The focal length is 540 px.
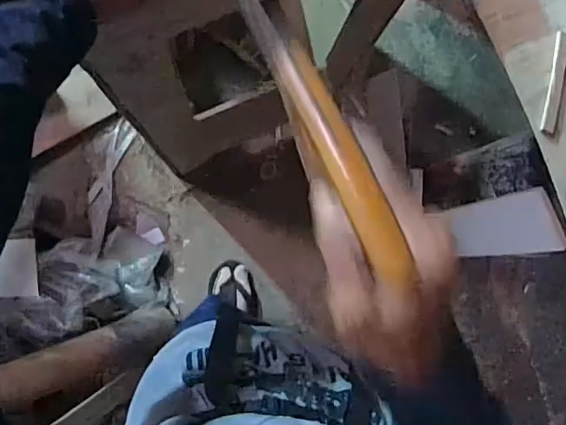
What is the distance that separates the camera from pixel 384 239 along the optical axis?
26.5cm

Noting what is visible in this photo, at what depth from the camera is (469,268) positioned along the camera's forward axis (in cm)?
137.7

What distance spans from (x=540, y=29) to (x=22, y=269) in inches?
34.49

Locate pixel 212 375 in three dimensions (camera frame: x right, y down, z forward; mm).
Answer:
(-59, 150, 473)

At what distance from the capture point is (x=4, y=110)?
0.296 meters

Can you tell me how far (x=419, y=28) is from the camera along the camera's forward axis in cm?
138.6

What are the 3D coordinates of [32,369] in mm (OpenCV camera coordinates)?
(-450, 311, 898)

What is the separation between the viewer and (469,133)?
1478 mm

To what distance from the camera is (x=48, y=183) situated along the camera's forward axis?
134.3 cm

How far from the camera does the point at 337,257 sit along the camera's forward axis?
0.273 metres

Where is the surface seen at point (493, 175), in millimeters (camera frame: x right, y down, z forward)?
(429, -59, 1027)

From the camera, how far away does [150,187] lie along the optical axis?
4.409 feet

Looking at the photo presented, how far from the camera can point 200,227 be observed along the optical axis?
1341 mm
